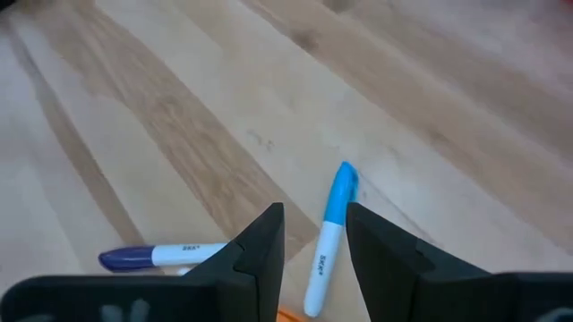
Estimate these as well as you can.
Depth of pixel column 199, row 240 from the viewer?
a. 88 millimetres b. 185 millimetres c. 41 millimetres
b

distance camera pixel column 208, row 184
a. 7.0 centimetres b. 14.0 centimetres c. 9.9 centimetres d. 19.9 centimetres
d

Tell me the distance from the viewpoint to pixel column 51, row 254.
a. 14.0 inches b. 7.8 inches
b

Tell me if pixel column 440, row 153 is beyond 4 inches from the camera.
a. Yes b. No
a

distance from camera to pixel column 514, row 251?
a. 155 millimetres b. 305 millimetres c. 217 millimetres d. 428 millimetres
a

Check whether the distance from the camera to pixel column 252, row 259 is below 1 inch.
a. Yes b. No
b

